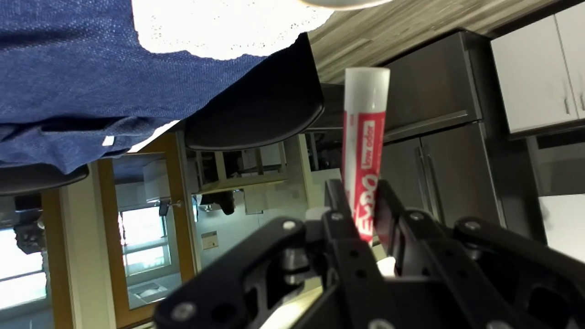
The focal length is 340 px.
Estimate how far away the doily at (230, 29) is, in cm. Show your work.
Real size ≈ 23.4 cm
Endpoints: (135, 29), (311, 29)
Size in pixels = 311 - 135 = 176 px
Depth = focal length × real size / size in pixels = 340 × 23.4 / 176 = 45.2 cm
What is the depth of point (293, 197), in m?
5.594
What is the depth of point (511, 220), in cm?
282.5
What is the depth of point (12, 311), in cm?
396.7
